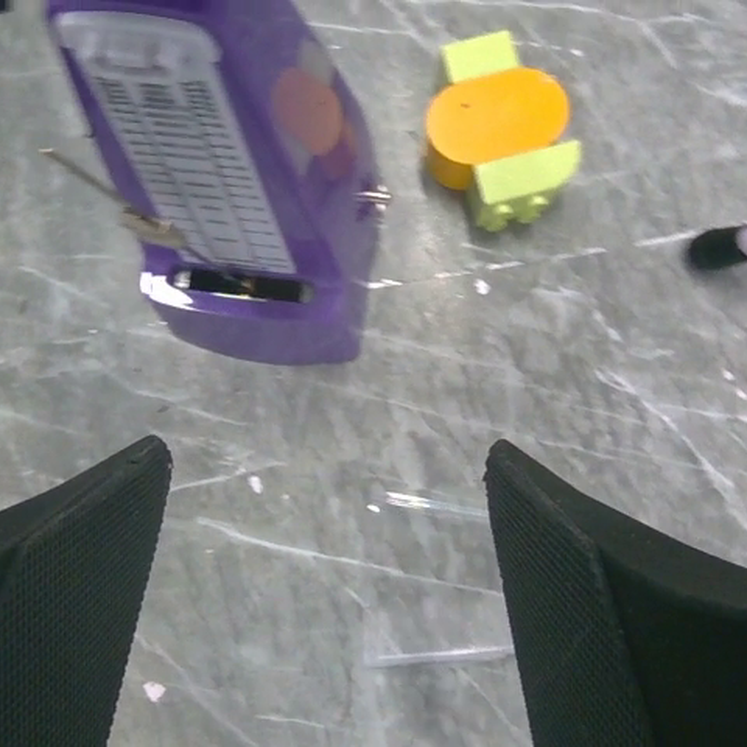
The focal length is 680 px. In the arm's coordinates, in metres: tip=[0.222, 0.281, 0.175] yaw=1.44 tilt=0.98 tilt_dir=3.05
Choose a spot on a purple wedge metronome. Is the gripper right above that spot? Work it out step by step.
Purple wedge metronome: at (218, 105)
Going straight down, the gripper lands at: (359, 450)
Offset right in the image ≈ -0.025 m
Offset up in the image ≈ 0.079 m
Image right, in the arm's axes = (cos(yaw), sin(yaw)) = (cos(1.44), sin(1.44)) = (0.130, 0.991)
Image up, in the arm's axes = (-sin(yaw), cos(yaw)) = (-0.991, 0.130)
Move = offset right * image right + offset up * image up = -0.025 * (0.130, 0.991) + 0.079 * (-0.991, 0.130) = (-0.082, -0.015) m
Target = tip + move = (0.222, 0.281) + (-0.082, -0.015) = (0.140, 0.266) m
Length of the move = sqrt((-0.082)^2 + (-0.015)^2) = 0.083 m
Lined up (within 0.02 m)? 0.083 >= 0.02, so no
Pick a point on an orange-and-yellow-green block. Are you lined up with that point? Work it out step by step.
Orange-and-yellow-green block: at (498, 112)
Going straight down, the gripper lands at: (359, 450)
Offset right in the image ≈ 0.063 m
Offset up in the image ≈ 0.149 m
Image right, in the arm's axes = (cos(yaw), sin(yaw)) = (cos(1.44), sin(1.44)) = (0.130, 0.991)
Image up, in the arm's axes = (-sin(yaw), cos(yaw)) = (-0.991, 0.130)
Move = offset right * image right + offset up * image up = 0.063 * (0.130, 0.991) + 0.149 * (-0.991, 0.130) = (-0.139, 0.082) m
Target = tip + move = (0.222, 0.281) + (-0.139, 0.082) = (0.083, 0.363) m
Length of the move = sqrt((-0.139)^2 + 0.082^2) = 0.161 m
Lined up (within 0.02 m)? 0.161 >= 0.02, so no
